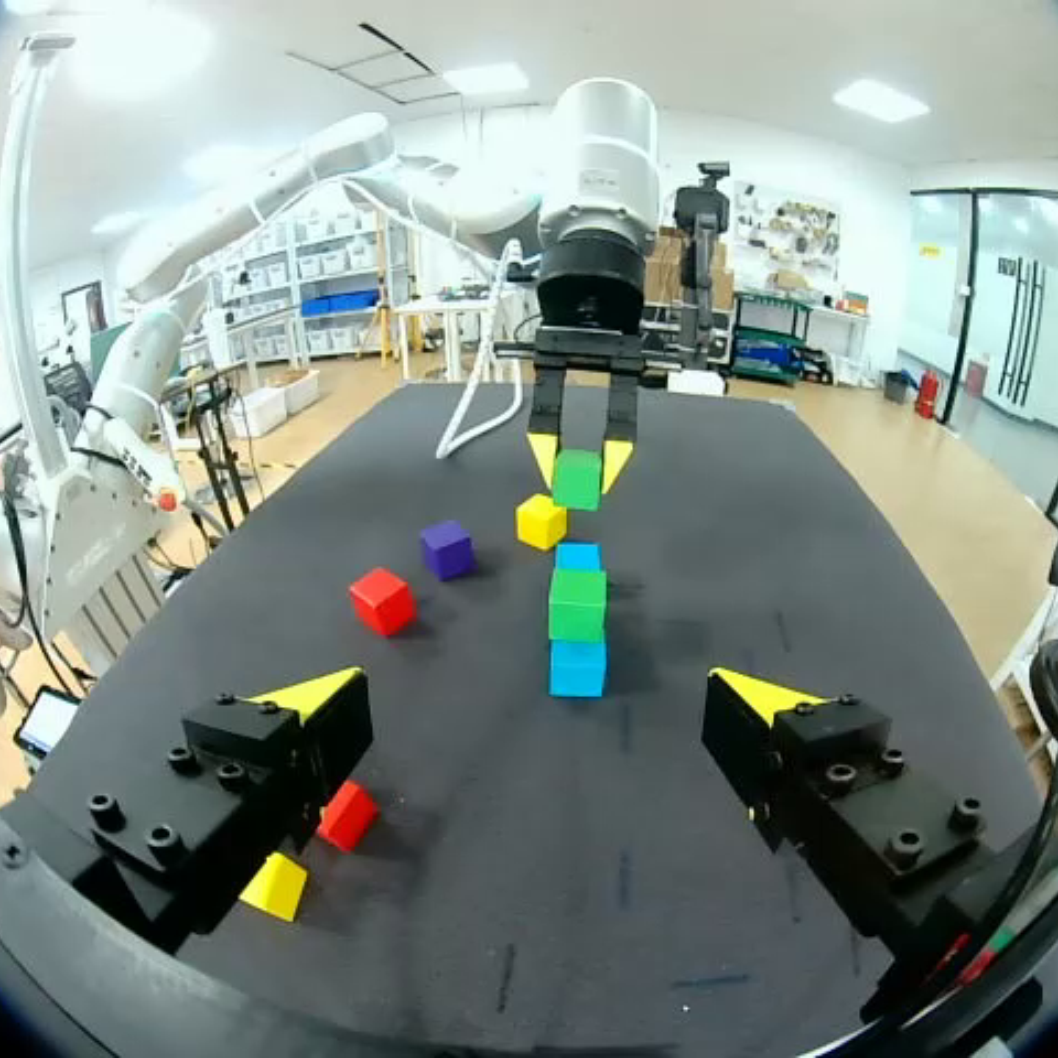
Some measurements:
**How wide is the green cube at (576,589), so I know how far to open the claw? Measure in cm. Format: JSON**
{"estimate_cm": 2.9}

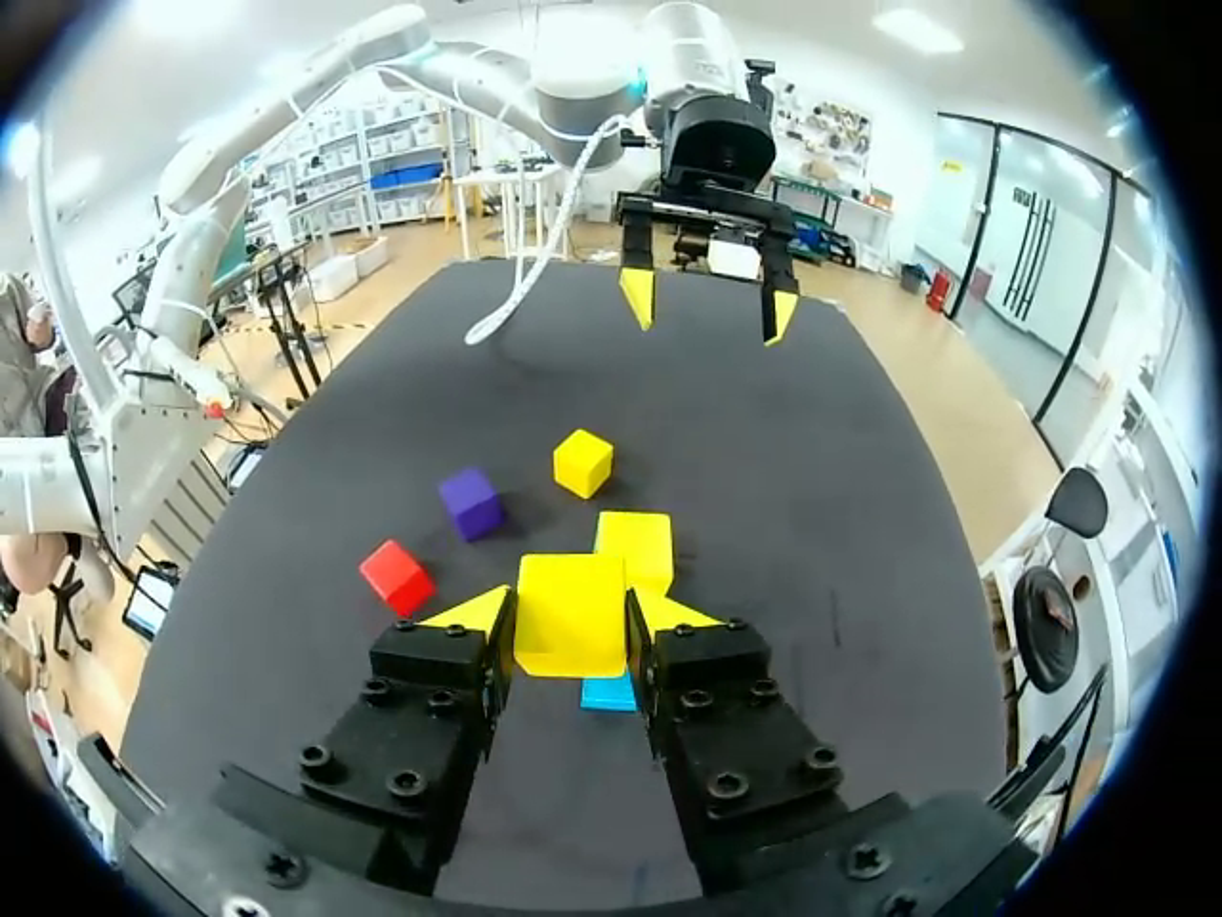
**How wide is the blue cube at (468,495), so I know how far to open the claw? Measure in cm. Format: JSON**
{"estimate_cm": 3.1}

